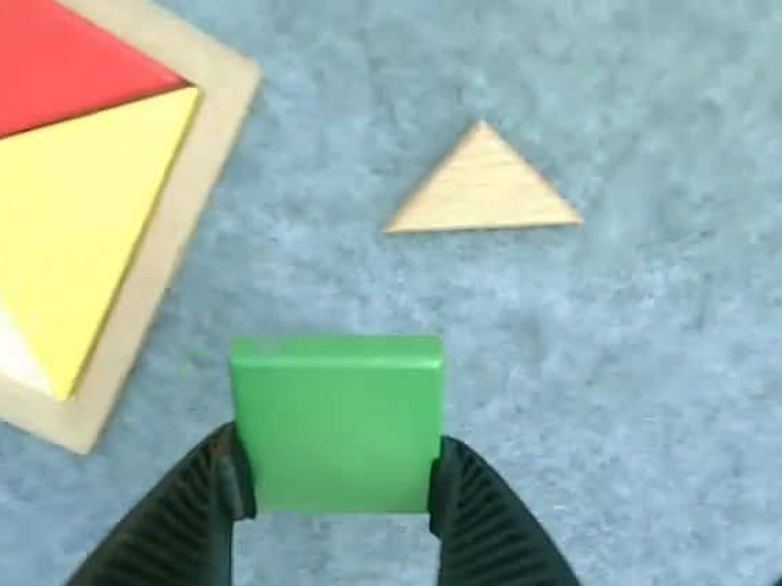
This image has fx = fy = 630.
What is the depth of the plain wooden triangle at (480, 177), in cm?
14.4
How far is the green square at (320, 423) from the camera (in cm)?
11.4
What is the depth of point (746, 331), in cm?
16.8
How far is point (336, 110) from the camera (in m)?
0.146
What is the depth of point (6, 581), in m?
0.215
